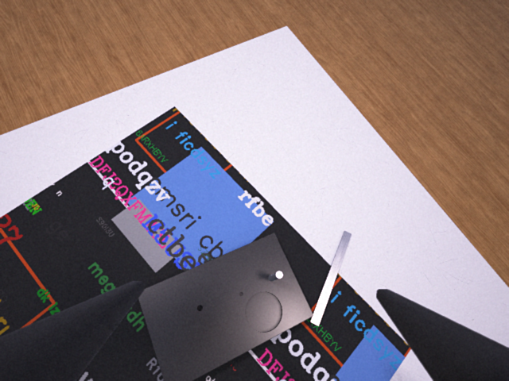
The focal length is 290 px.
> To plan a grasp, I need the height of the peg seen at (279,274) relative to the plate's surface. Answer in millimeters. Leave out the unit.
51
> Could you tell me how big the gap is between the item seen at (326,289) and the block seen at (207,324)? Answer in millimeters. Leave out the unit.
5
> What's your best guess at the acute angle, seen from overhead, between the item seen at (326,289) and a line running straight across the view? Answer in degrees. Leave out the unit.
64
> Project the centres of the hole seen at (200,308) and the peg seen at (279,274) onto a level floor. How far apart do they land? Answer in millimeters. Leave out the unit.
93
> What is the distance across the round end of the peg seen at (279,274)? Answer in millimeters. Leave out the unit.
7
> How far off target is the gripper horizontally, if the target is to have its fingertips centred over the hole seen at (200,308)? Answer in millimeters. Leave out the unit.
38
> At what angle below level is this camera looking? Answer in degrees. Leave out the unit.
68
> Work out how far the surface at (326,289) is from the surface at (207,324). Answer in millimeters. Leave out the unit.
162
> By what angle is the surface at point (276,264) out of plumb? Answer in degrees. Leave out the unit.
90
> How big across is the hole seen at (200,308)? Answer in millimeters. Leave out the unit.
7
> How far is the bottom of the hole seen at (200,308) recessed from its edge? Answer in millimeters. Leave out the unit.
11
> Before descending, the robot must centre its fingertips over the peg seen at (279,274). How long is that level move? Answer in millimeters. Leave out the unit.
55
